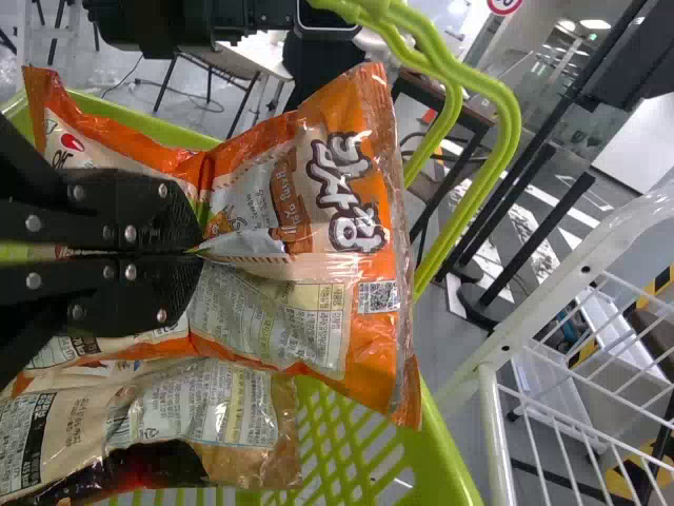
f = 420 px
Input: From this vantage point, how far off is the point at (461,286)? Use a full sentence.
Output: The depth of the point at (461,286) is 234.5 cm.
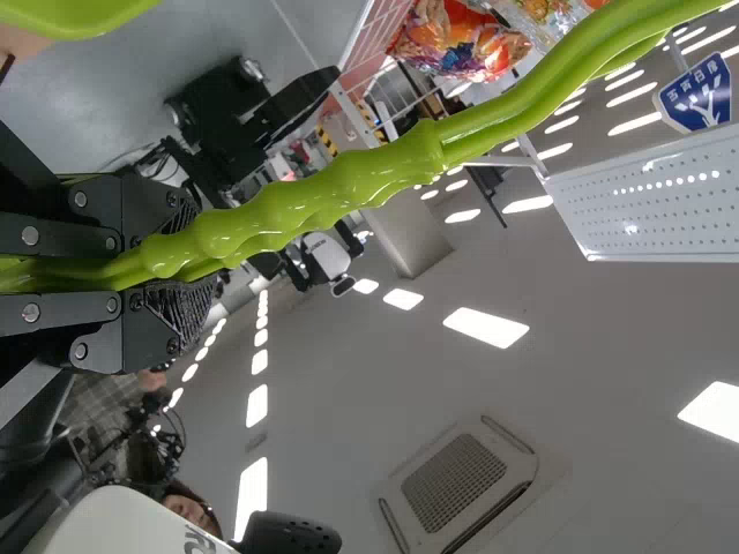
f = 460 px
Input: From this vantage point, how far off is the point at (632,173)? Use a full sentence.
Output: The depth of the point at (632,173) is 66.8 cm.
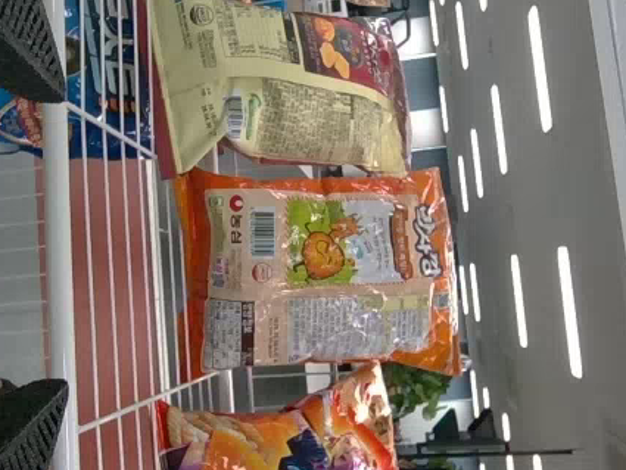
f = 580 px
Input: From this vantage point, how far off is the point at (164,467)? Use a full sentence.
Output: The depth of the point at (164,467) is 36.2 cm.
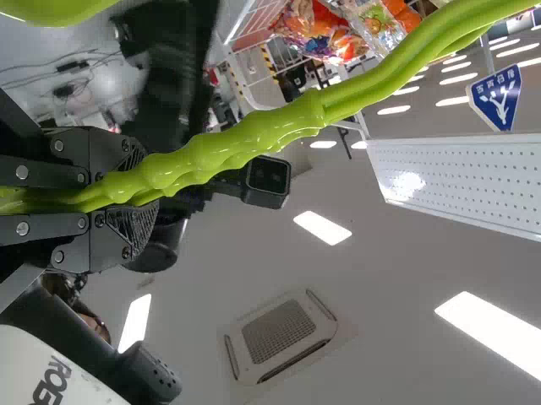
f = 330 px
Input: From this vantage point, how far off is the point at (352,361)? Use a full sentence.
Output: The depth of the point at (352,361) is 204.3 cm.
